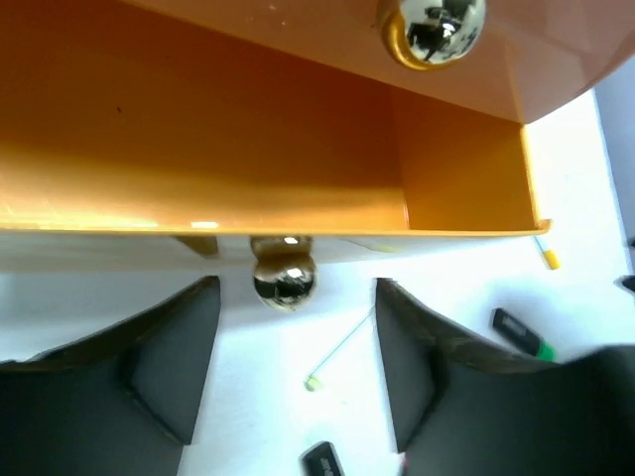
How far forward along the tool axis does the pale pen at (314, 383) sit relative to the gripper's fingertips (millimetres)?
It's 21 millimetres.
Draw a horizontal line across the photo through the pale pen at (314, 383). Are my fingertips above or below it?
The fingertips appear above the pale pen at (314, 383) in the photo.
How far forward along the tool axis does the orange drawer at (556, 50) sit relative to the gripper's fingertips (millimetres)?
It's 32 millimetres.
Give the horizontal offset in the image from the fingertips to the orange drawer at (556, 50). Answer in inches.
Something like 3.0 inches to the right.
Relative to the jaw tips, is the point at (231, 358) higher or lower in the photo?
In the photo, the point at (231, 358) appears lower than the jaw tips.
